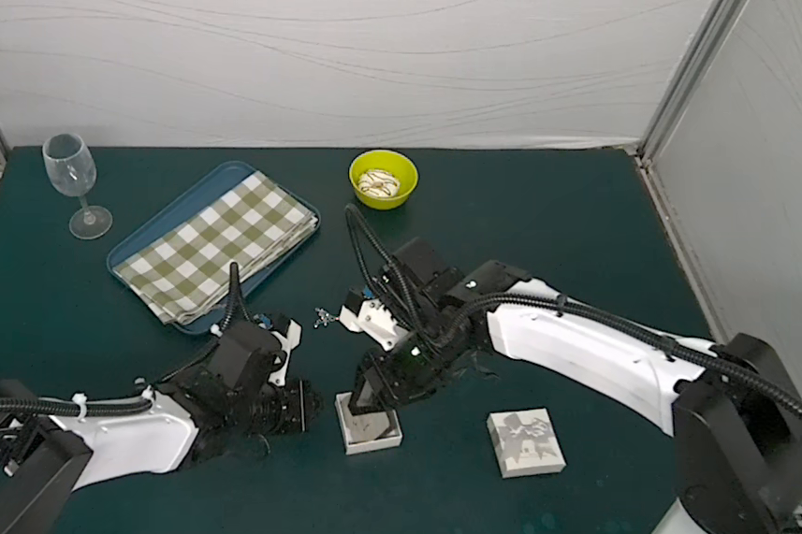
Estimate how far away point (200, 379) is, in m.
0.728
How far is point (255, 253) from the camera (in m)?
1.086
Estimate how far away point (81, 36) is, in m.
1.064
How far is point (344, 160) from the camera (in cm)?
116.7
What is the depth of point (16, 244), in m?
1.127
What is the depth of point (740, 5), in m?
1.018
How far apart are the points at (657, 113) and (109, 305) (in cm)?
99.0
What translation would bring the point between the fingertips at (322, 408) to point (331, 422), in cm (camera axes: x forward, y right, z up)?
1.6, 1.3, -2.3
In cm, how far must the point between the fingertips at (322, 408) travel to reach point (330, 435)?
4.1
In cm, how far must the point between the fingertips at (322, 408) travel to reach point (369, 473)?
10.0
